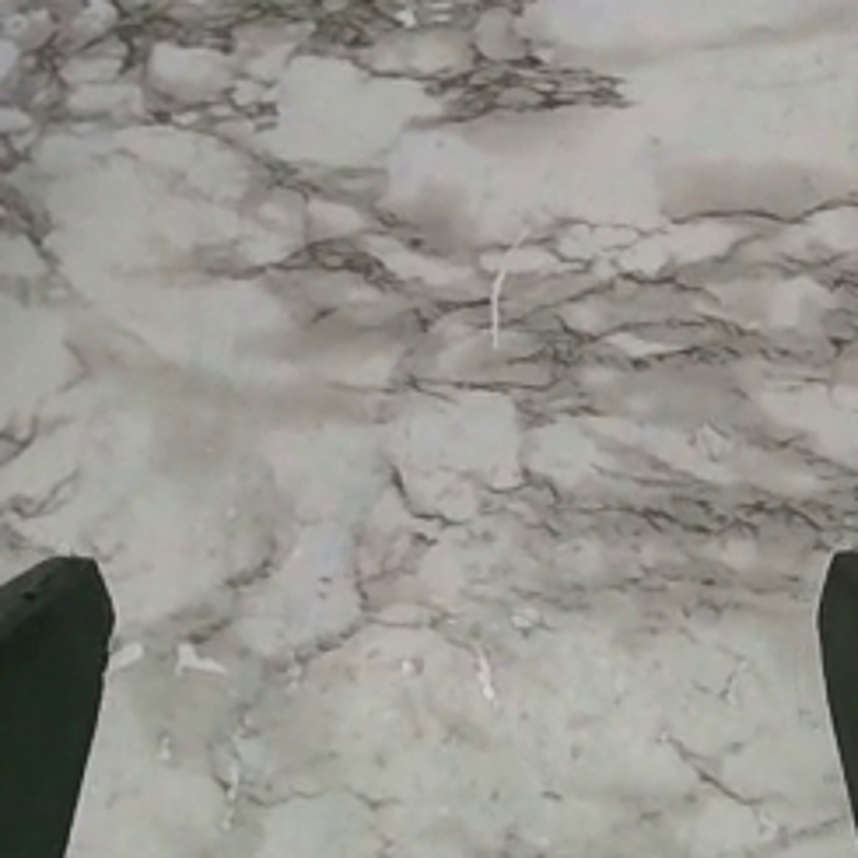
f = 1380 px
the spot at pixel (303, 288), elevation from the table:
0.0 inches.
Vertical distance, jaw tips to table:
8.0 inches.
